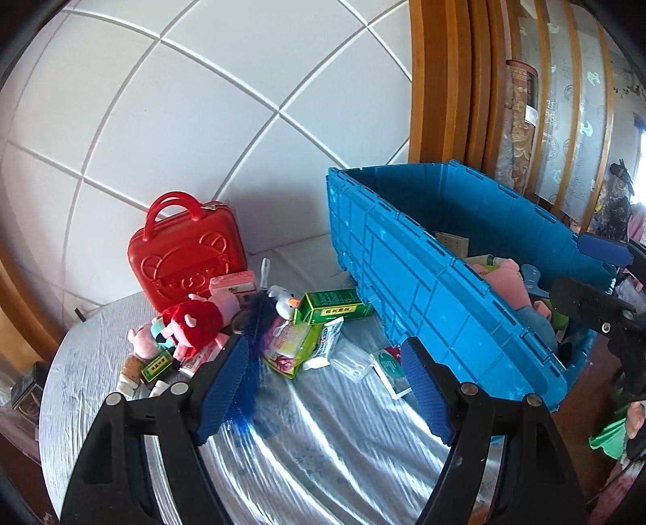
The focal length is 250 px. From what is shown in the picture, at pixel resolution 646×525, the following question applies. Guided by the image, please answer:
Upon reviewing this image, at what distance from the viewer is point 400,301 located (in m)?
0.362

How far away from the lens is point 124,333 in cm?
53.8

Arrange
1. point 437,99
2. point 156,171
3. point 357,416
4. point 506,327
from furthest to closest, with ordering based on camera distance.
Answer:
point 437,99 > point 156,171 > point 357,416 > point 506,327

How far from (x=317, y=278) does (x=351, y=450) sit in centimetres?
45.0

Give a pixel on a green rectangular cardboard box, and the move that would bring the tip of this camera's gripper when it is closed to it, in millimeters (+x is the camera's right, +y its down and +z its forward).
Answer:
[333,307], offset (26, 39, 381)

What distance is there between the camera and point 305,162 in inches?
27.11

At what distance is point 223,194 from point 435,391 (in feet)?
2.299

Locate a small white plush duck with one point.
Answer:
[283, 303]

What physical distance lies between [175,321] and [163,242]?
0.653ft

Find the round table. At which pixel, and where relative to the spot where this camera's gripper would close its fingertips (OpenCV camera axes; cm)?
[323,452], offset (0.4, 27.4, 21.3)

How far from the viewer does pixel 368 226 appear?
0.397 m

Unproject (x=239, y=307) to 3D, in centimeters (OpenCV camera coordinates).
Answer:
(-18.3, 8.1, 53.3)

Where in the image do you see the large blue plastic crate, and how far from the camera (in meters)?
(424, 291), 0.296 meters

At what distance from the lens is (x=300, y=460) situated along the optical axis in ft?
1.091

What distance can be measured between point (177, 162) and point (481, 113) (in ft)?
3.303

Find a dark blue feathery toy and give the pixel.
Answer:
(252, 360)

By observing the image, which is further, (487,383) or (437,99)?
(437,99)

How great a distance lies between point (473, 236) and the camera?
0.577 m

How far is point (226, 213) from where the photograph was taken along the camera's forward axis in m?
0.543

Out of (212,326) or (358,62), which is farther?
(358,62)

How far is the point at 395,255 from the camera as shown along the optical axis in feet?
1.114

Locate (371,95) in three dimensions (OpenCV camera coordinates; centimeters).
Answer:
(15.7, -54.9, 62.5)

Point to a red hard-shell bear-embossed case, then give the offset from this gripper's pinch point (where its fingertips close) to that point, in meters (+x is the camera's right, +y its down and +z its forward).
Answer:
(188, 255), offset (-0.309, -0.073, 0.389)
